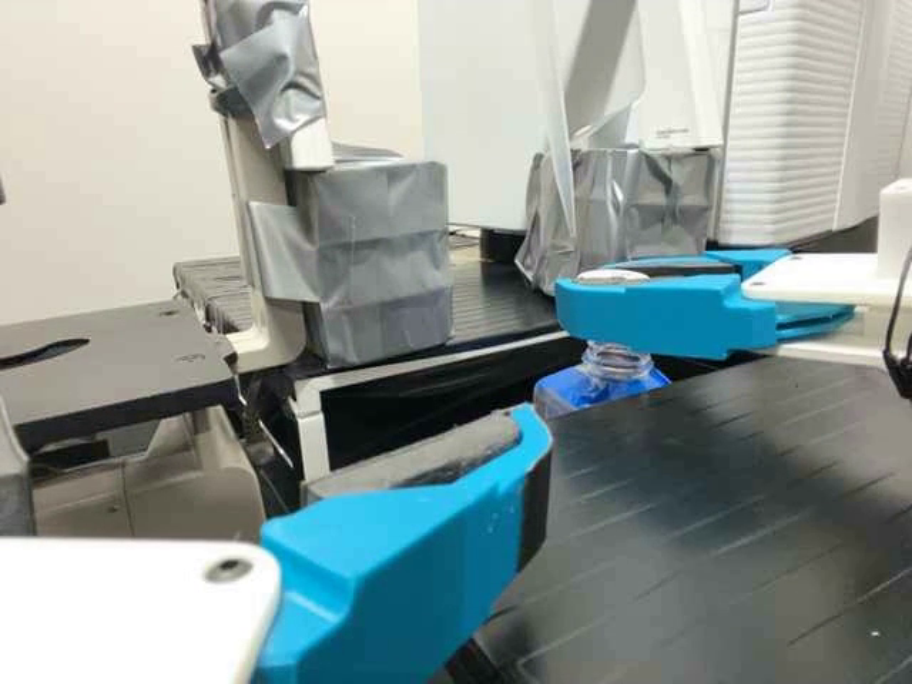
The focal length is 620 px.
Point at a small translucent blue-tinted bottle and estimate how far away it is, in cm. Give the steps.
Pixel: (613, 374)
Endpoints: (534, 389), (650, 358)
Size in pixels = sqrt((650 - 534)**2 + (389 - 358)**2) = 120 px
Real size ~ 7.1 cm
Depth = focal length * real size / size in pixels = 620 * 7.1 / 120 = 36.7 cm
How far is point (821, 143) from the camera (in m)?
0.48
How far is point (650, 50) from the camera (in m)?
0.43
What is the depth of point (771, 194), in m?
0.46
